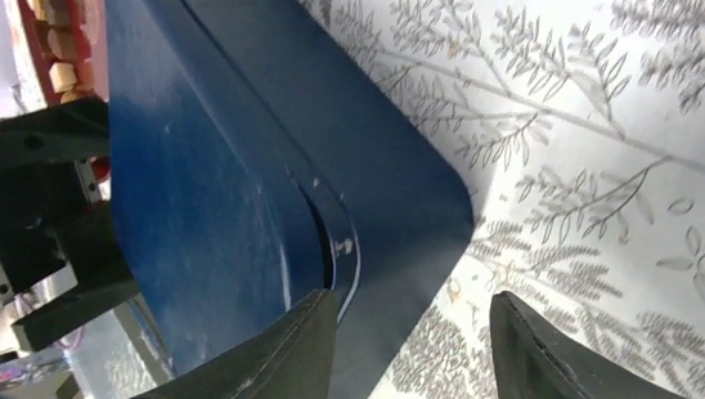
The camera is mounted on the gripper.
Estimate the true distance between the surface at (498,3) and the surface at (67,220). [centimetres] 31.3cm.
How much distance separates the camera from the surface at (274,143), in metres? 0.187m.
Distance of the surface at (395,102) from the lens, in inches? 8.6in.
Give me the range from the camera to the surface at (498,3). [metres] 0.172m.
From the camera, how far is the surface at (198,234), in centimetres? 23.0cm.
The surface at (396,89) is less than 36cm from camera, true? Yes.
